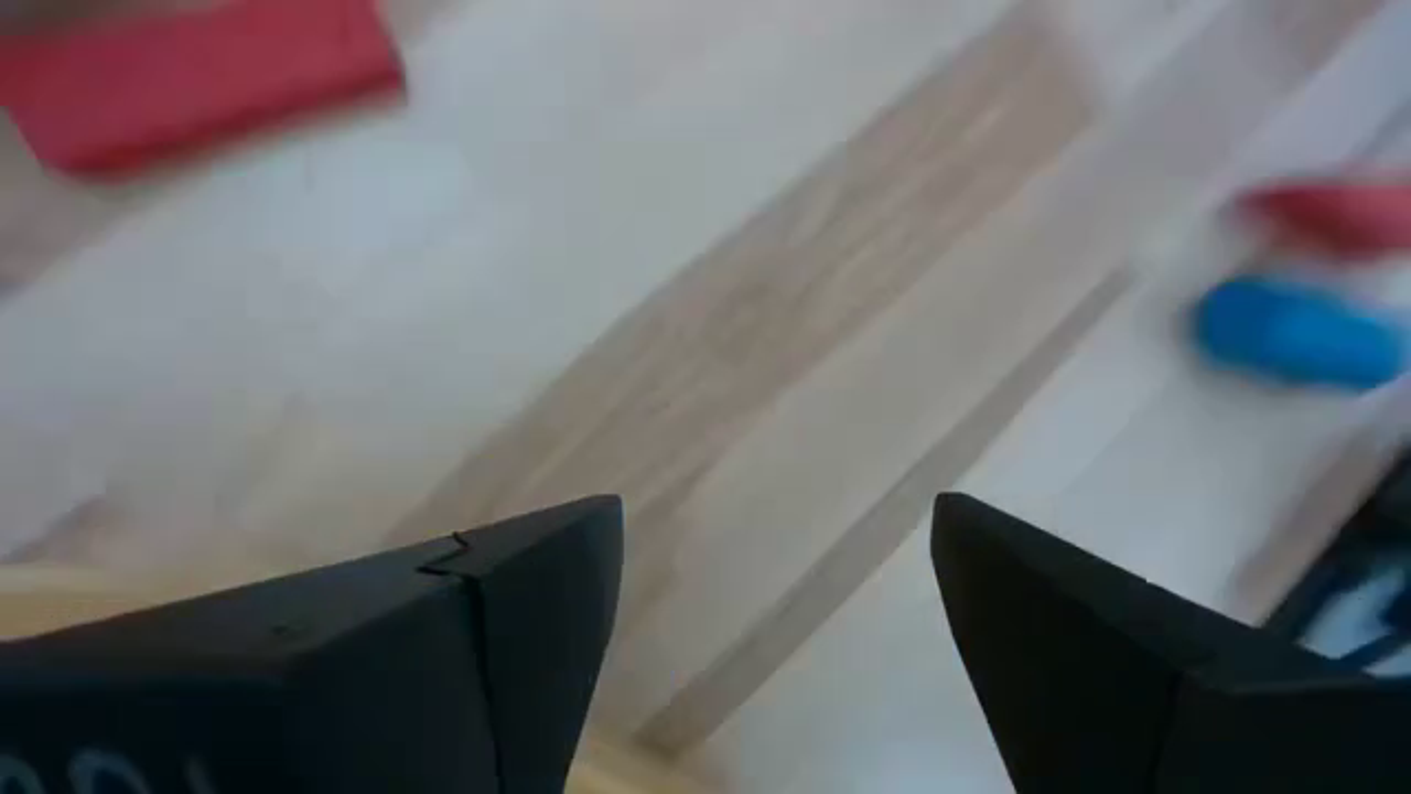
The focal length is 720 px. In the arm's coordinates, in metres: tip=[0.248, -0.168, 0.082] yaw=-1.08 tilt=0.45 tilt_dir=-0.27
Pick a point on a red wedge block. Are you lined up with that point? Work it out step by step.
Red wedge block: pixel (128, 91)
Where the gripper would land: (643, 466)
Error right in the image ≈ -0.112 m
Error up in the image ≈ 0.084 m
Image right, in the arm's axes = (cos(yaw), sin(yaw)) = (cos(-1.08), sin(-1.08)) = (0.471, -0.882)
Image up, in the arm's axes = (-sin(yaw), cos(yaw)) = (0.882, 0.471)
Move = error right × image right + error up × image up = -0.112 × (0.471, -0.882) + 0.084 × (0.882, 0.471) = (0.021, 0.138) m
Goal = tip + move = (0.248, -0.168) + (0.021, 0.138) = (0.269, -0.030) m
Distance to move = √(0.021² + 0.138²) = 0.140 m
Lined up (within 0.02 m)? 0.140 ≥ 0.02, so no
